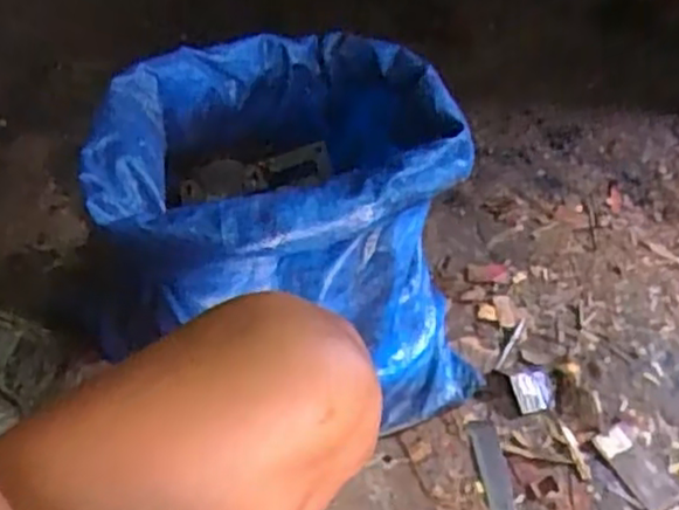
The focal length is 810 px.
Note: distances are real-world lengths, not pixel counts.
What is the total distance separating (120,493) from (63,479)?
0.094 feet

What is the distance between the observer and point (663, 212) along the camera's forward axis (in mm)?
1274

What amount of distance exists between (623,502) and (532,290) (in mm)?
318

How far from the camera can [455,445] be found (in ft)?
3.078

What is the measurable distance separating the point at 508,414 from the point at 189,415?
668 mm

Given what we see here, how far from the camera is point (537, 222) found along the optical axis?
1248 mm

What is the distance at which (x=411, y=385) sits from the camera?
2.993 feet

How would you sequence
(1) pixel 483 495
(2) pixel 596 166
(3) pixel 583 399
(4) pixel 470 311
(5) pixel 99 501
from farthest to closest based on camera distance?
(2) pixel 596 166
(4) pixel 470 311
(3) pixel 583 399
(1) pixel 483 495
(5) pixel 99 501

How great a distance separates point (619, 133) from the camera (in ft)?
4.579

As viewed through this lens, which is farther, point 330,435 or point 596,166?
point 596,166

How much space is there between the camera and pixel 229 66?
2.932 ft

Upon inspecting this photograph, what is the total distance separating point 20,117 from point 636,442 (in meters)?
1.075

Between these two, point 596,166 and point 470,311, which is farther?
point 596,166

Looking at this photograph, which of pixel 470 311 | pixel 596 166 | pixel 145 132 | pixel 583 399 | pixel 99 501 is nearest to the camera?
pixel 99 501

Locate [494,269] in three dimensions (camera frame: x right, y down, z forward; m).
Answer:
(0.214, 0.019, 1.147)

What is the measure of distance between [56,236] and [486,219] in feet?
2.087

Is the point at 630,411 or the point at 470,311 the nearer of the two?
the point at 630,411

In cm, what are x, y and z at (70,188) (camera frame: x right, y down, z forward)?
(-40.5, -10.0, 119.7)

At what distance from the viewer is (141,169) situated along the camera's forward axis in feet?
2.479

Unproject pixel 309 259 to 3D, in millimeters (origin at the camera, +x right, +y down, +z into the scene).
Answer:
(-28, 3, 731)

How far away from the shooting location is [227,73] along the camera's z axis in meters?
0.892

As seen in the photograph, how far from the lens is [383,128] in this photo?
93.3 centimetres

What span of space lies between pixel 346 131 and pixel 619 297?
45.0 cm
